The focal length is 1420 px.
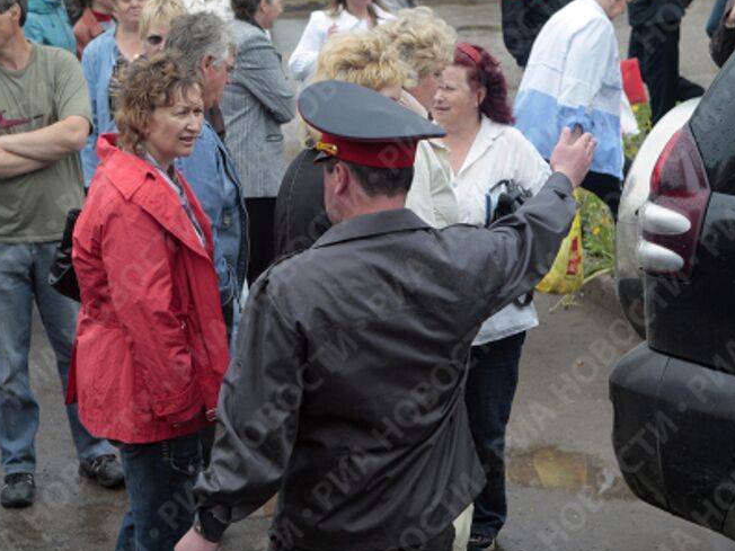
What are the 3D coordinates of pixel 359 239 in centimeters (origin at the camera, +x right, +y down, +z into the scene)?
(-2, -8, 320)

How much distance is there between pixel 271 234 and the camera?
676 centimetres

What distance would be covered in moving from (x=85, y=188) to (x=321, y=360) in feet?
11.4

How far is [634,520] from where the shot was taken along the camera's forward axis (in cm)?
550

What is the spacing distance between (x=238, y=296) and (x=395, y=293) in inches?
73.5

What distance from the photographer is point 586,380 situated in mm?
6883

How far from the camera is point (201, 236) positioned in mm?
4446

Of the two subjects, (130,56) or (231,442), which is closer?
(231,442)

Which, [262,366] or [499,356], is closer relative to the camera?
[262,366]

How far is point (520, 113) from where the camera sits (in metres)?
7.22

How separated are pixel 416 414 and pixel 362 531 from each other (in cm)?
30

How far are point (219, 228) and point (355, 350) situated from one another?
1.90 meters

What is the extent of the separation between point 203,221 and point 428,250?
1440mm

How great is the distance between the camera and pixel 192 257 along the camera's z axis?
4.22 m

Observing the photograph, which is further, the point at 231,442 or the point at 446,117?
the point at 446,117

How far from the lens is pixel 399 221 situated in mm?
3223

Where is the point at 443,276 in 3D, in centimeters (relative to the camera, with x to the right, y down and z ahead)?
(17, 0, 324)

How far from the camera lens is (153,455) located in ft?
13.9

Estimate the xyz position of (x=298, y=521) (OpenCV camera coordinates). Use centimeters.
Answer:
(-16, 58, 331)

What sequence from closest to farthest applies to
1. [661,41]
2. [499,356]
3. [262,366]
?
[262,366], [499,356], [661,41]

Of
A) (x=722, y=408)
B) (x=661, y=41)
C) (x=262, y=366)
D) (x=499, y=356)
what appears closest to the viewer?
(x=262, y=366)

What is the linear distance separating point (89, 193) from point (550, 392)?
10.1ft

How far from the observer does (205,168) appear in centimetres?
488
